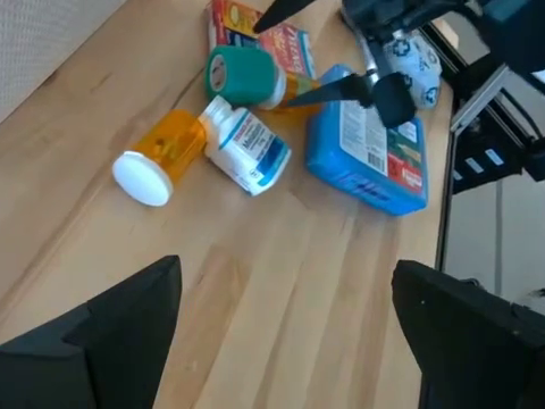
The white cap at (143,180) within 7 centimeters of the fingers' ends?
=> no
